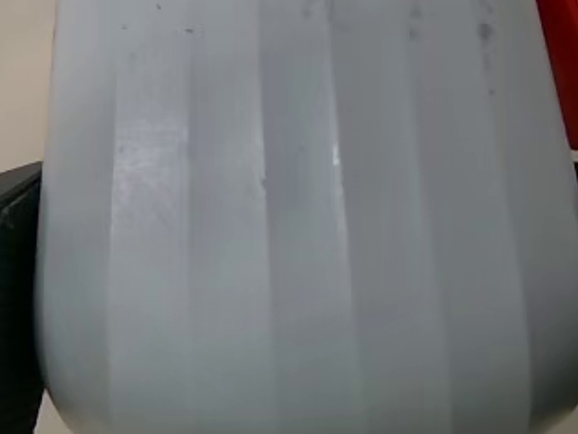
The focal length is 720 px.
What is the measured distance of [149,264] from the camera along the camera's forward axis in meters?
0.069

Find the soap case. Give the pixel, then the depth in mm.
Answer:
(319, 213), 69 mm

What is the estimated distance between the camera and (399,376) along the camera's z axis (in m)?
0.067

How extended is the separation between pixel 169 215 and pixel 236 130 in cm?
1.1

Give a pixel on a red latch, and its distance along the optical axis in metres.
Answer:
(562, 48), 0.101 metres

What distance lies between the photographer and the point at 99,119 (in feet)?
0.247

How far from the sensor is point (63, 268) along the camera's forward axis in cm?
7.3

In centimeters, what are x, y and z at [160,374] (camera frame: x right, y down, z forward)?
(-1.2, 1.4, 6.8)

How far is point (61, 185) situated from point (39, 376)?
0.075 ft

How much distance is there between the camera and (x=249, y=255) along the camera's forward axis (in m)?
0.069

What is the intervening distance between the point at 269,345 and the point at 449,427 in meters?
0.018

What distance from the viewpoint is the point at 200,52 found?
0.076 metres

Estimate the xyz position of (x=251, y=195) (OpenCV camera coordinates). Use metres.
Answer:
(-0.004, -0.002, 0.070)

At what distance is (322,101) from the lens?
2.86 inches

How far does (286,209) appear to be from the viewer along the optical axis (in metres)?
0.070
